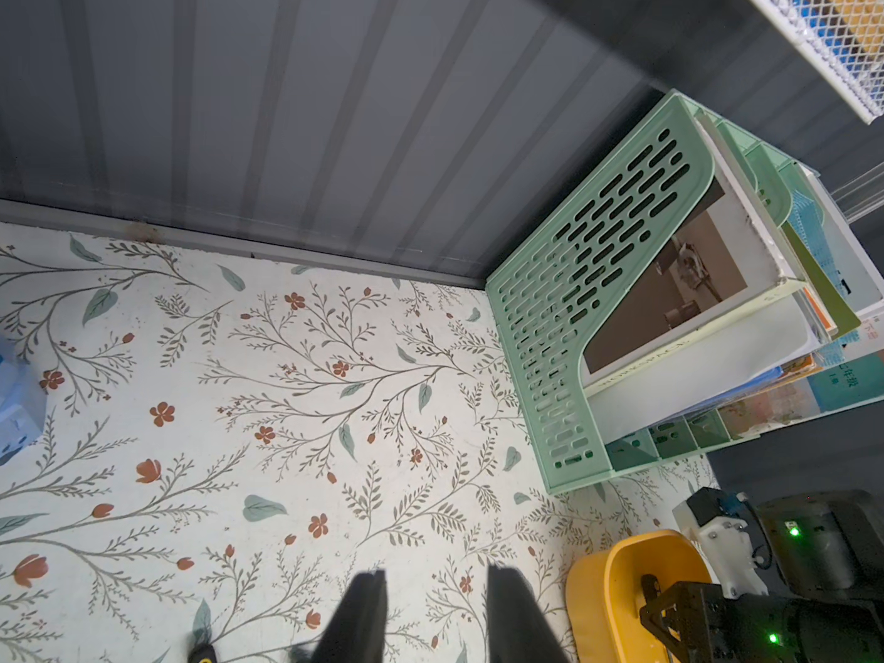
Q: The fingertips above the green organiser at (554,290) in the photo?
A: No
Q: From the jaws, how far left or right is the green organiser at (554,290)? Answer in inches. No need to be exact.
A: Right by 5 in
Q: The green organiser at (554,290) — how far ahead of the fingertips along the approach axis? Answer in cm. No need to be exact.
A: ~36 cm
